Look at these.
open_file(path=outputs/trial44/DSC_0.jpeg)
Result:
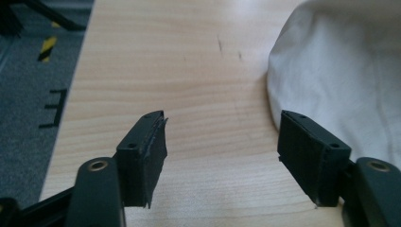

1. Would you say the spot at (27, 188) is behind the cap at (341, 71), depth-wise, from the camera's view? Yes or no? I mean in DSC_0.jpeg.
yes
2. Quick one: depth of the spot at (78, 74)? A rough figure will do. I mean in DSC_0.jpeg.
19 cm
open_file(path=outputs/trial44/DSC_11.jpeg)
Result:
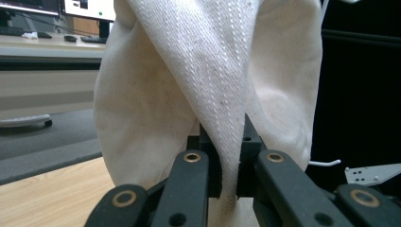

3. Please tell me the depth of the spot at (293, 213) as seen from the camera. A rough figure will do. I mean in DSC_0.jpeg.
14 cm
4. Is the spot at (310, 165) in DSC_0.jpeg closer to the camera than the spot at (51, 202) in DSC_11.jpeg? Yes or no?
yes
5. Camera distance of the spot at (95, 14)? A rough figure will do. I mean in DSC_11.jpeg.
156 cm
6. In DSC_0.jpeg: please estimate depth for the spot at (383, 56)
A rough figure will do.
16 cm
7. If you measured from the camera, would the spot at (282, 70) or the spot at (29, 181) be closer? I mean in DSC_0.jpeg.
the spot at (282, 70)
